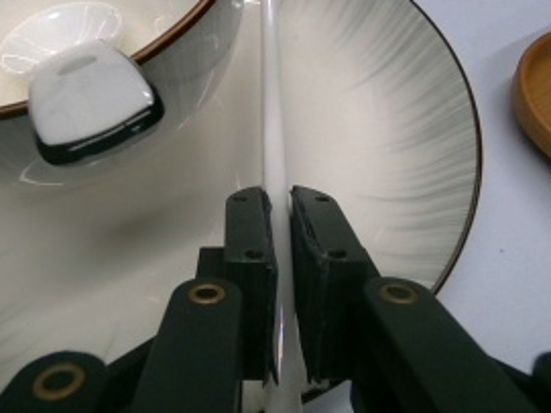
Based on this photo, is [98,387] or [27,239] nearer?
[98,387]

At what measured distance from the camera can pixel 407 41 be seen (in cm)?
14.9

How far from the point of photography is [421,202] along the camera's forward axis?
129 millimetres

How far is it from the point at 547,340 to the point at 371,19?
0.115m

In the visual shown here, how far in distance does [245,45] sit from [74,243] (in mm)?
96

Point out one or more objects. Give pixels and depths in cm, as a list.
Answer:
- white chopstick [269, 108]: 15.0 cm
- plate [411, 159]: 13.8 cm

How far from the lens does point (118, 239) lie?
133mm

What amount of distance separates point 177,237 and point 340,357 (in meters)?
0.071

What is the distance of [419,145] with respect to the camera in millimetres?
139

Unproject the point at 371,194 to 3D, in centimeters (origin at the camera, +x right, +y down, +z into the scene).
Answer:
(2.9, -0.4, 14.0)

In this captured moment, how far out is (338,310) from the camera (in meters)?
0.077

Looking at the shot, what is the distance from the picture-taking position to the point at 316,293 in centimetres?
7.8

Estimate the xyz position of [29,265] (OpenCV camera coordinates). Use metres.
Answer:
(-0.074, 0.018, 0.127)

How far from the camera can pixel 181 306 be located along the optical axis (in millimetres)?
66

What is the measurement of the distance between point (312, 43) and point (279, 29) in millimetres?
15

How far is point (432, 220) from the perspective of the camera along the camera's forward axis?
122 millimetres

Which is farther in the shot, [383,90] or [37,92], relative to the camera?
[383,90]

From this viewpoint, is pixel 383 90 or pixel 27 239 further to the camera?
pixel 383 90
